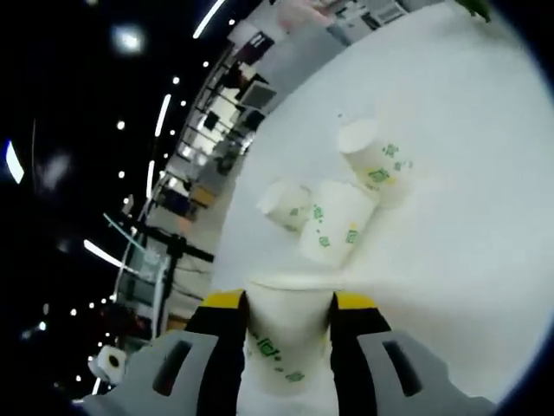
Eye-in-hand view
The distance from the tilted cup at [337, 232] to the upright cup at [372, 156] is 7.5 centimetres.
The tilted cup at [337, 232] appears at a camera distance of 16.2 centimetres.
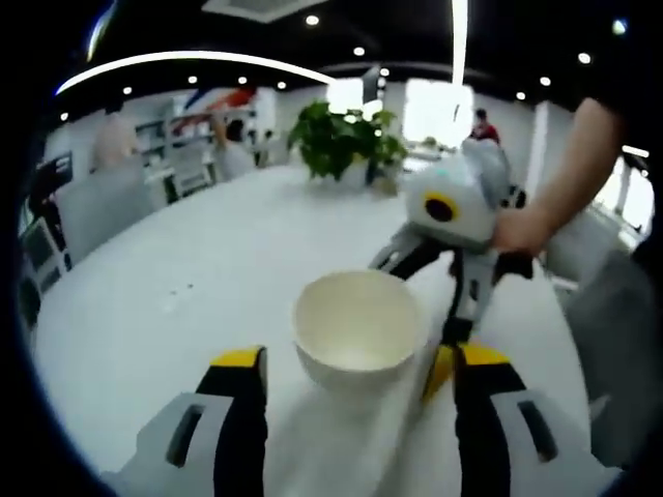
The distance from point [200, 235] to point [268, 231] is 17.7 centimetres.
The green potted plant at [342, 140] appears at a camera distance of 55.6 centimetres.
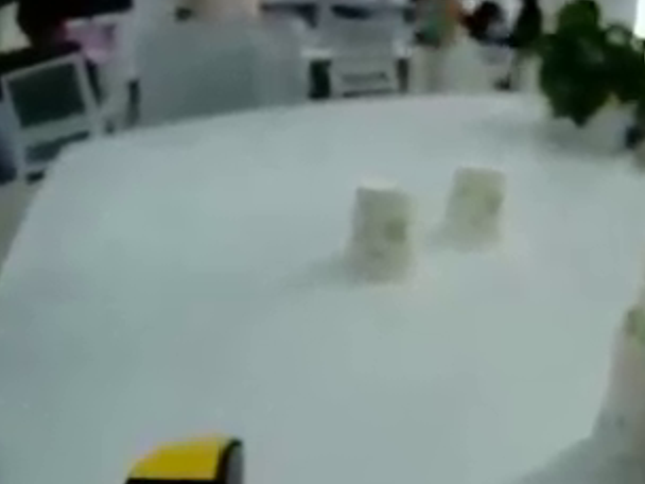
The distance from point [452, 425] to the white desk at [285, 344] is 14.1 centimetres.
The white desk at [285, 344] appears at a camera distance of 34.0 centimetres.
